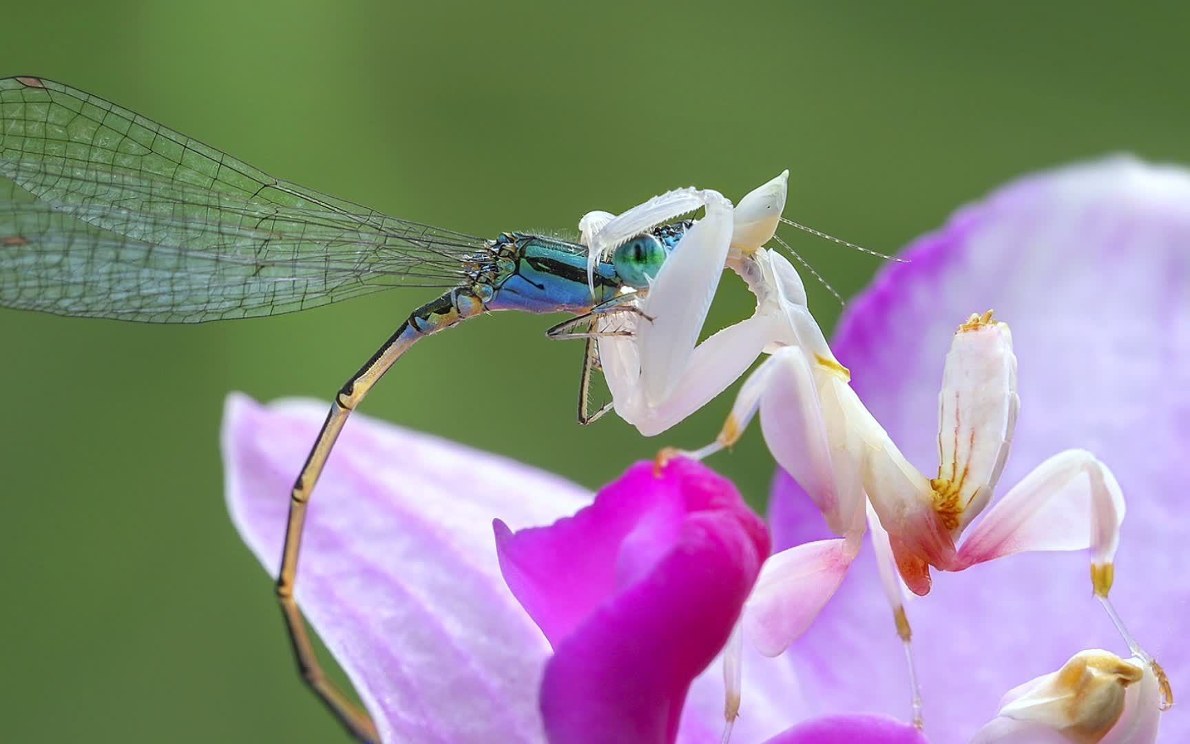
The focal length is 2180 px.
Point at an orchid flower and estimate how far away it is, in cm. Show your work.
Location: (845, 660)
Edge pixels: (324, 639), (1181, 425)
Apparent span = sqrt((1181 - 324)**2 + (639 - 425)**2) = 883 px
True span ~ 3.1 cm
Depth = focal length * true span / apparent span = 2180 * 3.1 / 883 = 7.7 cm
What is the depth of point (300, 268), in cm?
8.8
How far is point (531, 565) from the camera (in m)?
0.064
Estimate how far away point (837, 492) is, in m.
0.070
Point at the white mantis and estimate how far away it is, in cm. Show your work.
Location: (841, 428)
Edge pixels: (580, 224), (1170, 691)
Apparent span = sqrt((1170 - 580)**2 + (691 - 224)**2) = 752 px
True span ~ 2.4 cm
Depth = focal length * true span / apparent span = 2180 * 2.4 / 752 = 7.0 cm
